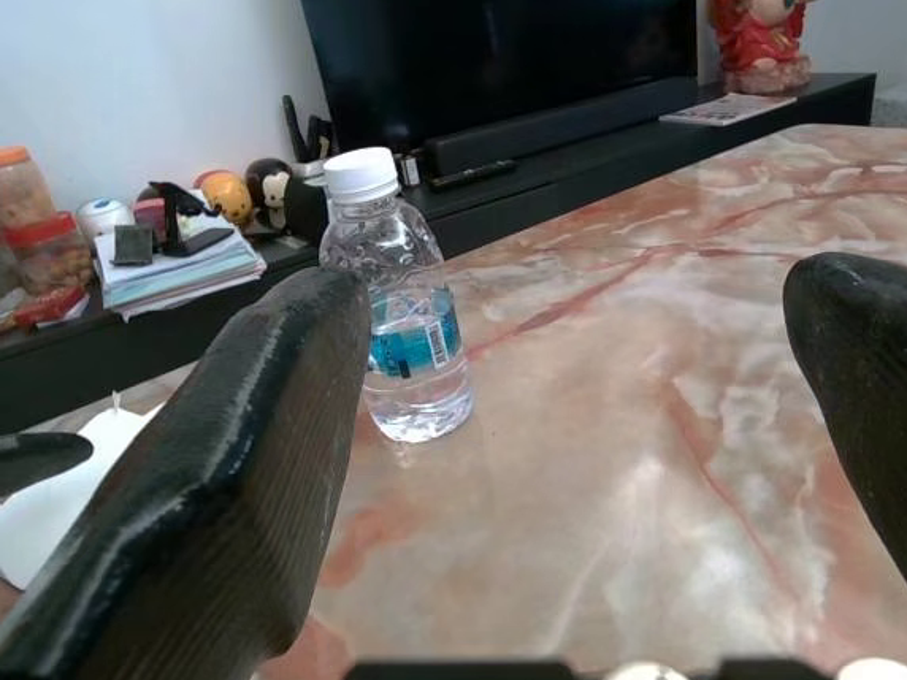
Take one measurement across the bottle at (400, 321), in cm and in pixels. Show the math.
Physical size ≈ 13.8 cm
Opposite edges: (347, 153), (438, 437)
Size in the image = √((438 − 347)² + (437 − 153)²) = 298 px
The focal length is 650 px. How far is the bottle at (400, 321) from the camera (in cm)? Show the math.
Distance = focal length × physical size / size in the image = 650 × 13.8 / 298 = 30.1 cm
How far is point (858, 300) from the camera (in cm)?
8.1
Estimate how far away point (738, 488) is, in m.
0.26
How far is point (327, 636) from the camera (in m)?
0.23
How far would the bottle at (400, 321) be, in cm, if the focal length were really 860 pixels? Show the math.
Distance = focal length × physical size / size in the image = 860 × 13.8 / 298 = 39.8 cm
